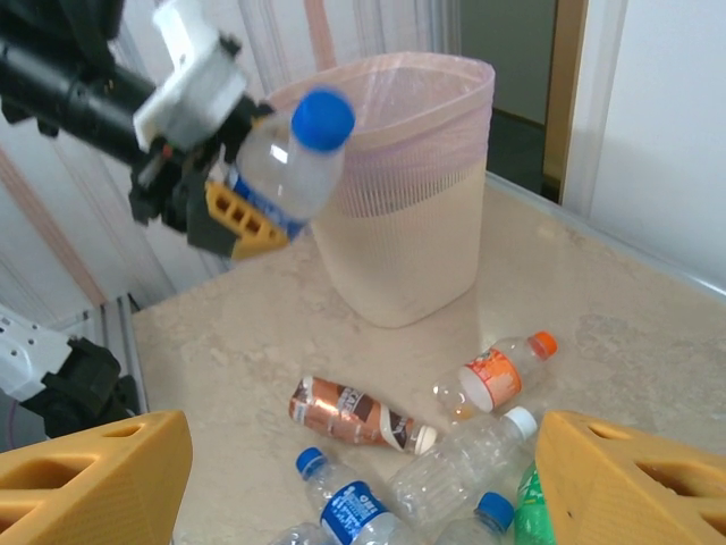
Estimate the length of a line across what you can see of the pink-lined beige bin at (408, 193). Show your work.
True size ≈ 37.4 cm
Opposite edges: (374, 57), (450, 302)
Size in pixels = √((450 - 374)² + (302 - 57)²) = 257 px
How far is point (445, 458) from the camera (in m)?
0.44
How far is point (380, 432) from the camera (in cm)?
47.4
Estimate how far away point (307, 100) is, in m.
0.23
